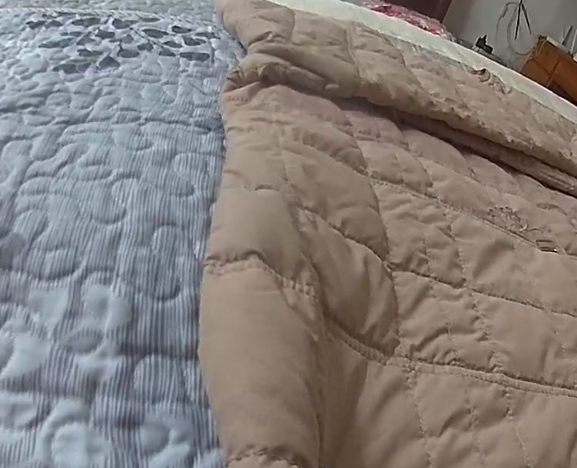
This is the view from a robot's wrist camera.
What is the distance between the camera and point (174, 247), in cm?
I'd estimate 21 cm.
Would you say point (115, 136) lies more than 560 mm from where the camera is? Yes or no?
no
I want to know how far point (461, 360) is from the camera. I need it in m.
Looks like 0.17 m.
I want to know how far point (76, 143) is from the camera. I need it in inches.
Point (76, 143) sits about 10 in away.
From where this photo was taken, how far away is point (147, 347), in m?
Estimated at 0.17 m.
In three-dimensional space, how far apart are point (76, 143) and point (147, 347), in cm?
About 14 cm.
